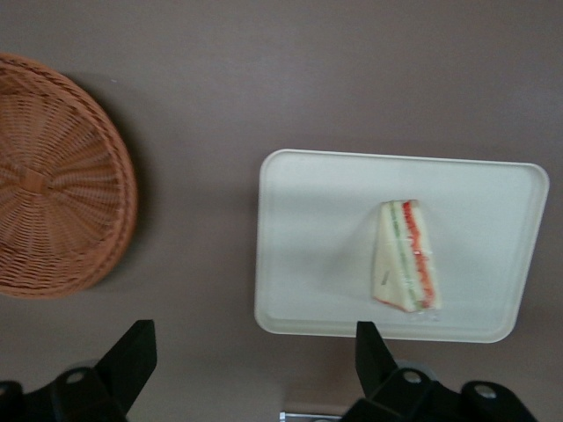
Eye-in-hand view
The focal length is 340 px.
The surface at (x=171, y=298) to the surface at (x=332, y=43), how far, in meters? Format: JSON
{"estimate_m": 0.407}

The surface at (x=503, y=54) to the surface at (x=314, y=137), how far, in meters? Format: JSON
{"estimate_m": 0.248}

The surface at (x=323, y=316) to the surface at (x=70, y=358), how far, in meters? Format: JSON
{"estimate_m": 0.394}

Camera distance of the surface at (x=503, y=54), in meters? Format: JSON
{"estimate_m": 0.412}

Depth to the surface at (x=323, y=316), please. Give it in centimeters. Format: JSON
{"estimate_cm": 50.2}

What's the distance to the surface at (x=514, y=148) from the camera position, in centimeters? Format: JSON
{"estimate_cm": 43.9}

